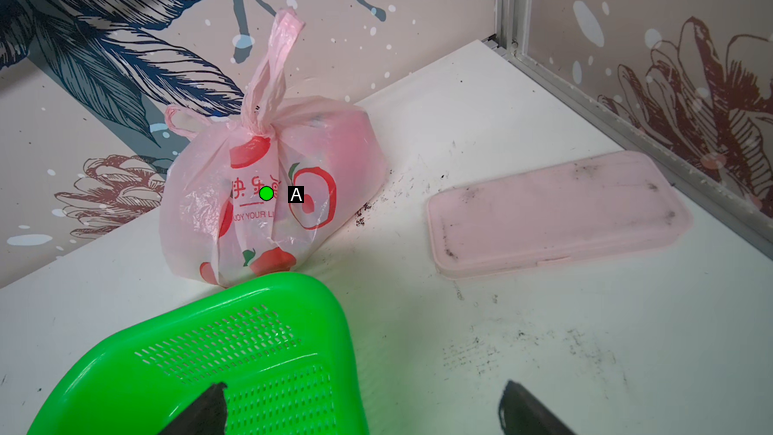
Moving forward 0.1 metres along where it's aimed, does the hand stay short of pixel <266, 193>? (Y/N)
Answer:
Y
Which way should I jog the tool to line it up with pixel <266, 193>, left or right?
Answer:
Left
